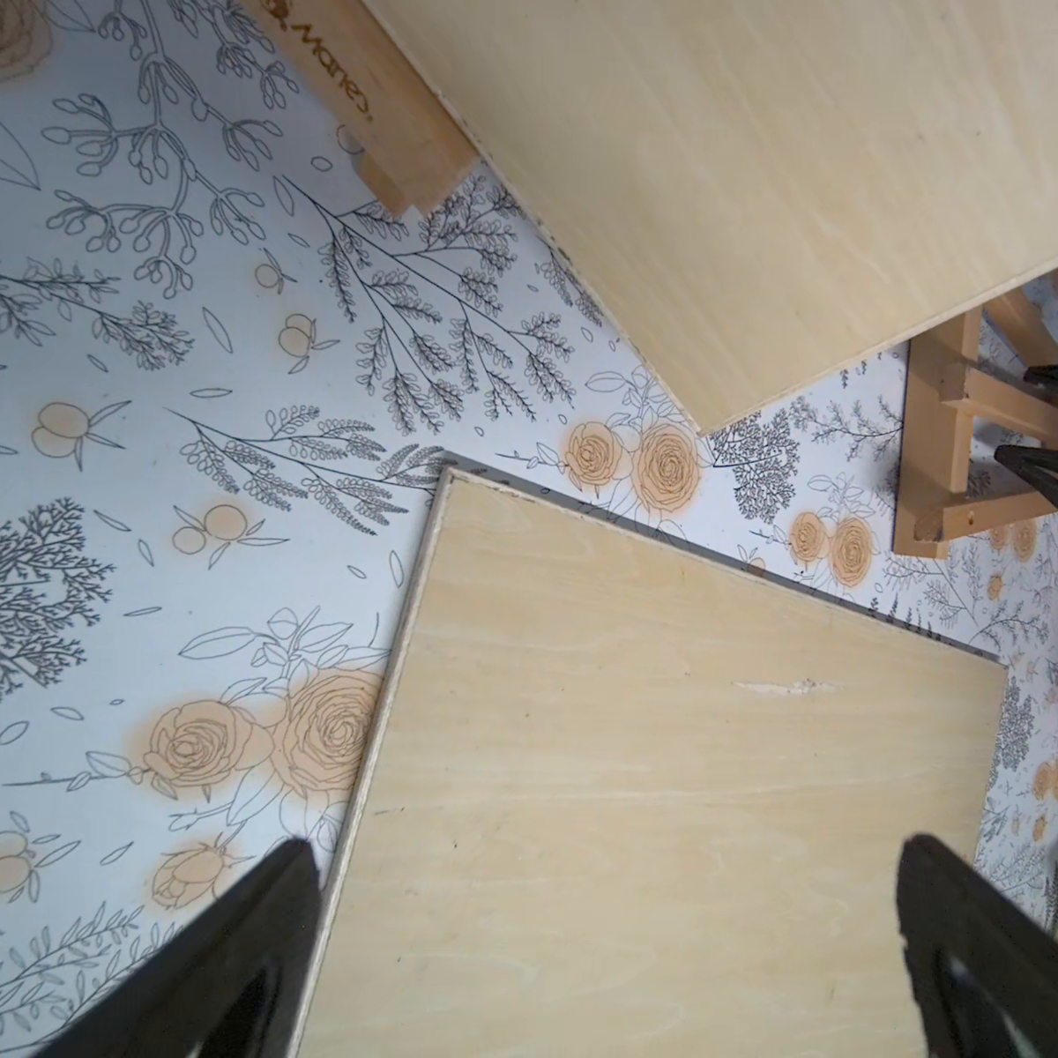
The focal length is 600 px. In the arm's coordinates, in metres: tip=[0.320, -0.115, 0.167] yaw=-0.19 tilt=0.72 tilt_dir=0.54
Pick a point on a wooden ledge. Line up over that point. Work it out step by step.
Wooden ledge: at (386, 120)
Where the gripper would land: (382, 668)
Offset right in the picture ≈ -0.012 m
Offset up in the picture ≈ 0.153 m
Picture right, in the arm's axes = (cos(yaw), sin(yaw)) = (cos(-0.19), sin(-0.19)) = (0.982, -0.189)
Picture up, in the arm's axes = (-sin(yaw), cos(yaw)) = (0.189, 0.982)
Move = offset right · picture right + offset up · picture up = -0.012 · (0.982, -0.189) + 0.153 · (0.189, 0.982) = (0.017, 0.153) m
Goal = tip + move = (0.320, -0.115) + (0.017, 0.153) = (0.337, 0.038) m
Length of the move = √(0.017² + 0.153²) = 0.154 m
Lined up before the move (within 0.02 m)? 0.154 ≥ 0.02, so no
